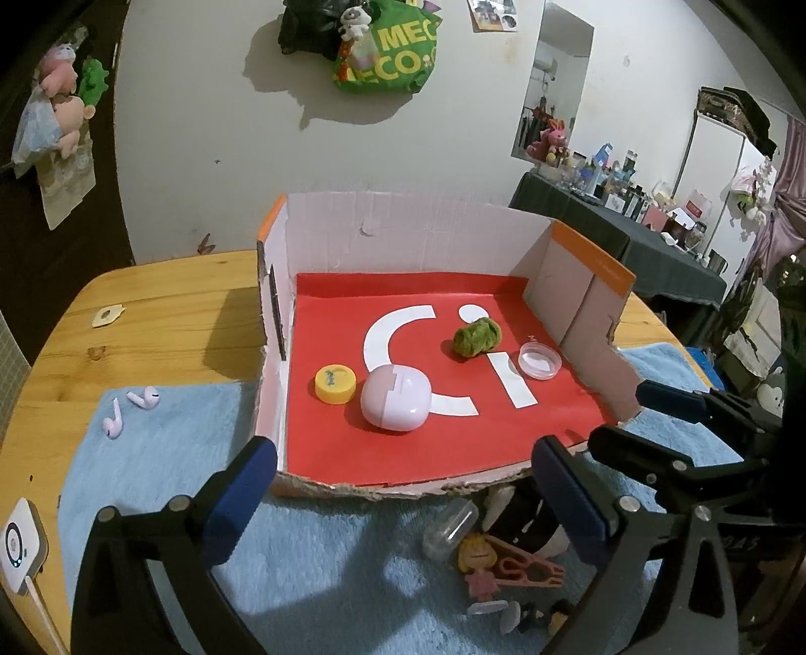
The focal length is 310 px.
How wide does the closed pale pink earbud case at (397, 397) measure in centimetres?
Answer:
4.6
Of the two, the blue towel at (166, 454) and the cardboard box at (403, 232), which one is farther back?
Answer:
cardboard box
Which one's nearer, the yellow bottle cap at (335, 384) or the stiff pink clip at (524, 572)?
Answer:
stiff pink clip
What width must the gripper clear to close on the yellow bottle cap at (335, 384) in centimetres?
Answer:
3.1
